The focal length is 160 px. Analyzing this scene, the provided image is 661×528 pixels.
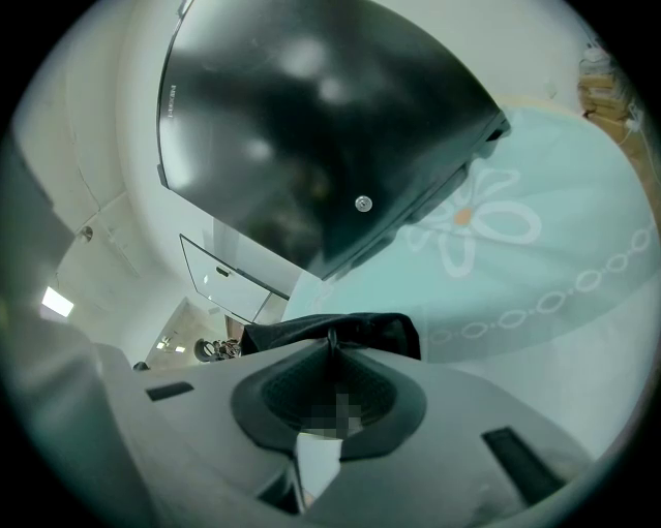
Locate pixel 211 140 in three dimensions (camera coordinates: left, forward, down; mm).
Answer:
(169, 152, -175)

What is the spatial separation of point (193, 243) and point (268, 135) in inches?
51.30

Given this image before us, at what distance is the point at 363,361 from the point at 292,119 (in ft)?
0.74

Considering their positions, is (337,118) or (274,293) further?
(274,293)

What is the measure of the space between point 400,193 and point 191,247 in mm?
1468

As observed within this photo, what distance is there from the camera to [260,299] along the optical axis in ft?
4.38

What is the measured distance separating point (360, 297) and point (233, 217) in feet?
0.89

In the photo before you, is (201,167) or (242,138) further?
(201,167)

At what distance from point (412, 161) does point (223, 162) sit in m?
0.25

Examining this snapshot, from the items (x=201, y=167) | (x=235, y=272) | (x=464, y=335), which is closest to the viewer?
(x=464, y=335)

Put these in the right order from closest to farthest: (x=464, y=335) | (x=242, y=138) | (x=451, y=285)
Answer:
1. (x=464, y=335)
2. (x=451, y=285)
3. (x=242, y=138)

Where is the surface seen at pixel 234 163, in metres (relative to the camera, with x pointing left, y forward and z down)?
(0.137, 0.178, -0.143)

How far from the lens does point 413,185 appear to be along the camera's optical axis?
0.16m

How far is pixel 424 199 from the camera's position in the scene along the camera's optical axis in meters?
0.17

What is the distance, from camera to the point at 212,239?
1.13 m

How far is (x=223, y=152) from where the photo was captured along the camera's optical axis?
166 millimetres

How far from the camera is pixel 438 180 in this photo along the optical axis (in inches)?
5.75

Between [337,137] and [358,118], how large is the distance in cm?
3.0

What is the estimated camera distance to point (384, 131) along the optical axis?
0.13m

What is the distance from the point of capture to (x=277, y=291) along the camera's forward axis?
1184 millimetres

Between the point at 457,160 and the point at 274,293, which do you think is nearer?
the point at 457,160

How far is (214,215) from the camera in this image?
270 mm

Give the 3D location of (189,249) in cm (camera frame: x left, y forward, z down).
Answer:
(117.1, 103.6, -11.7)
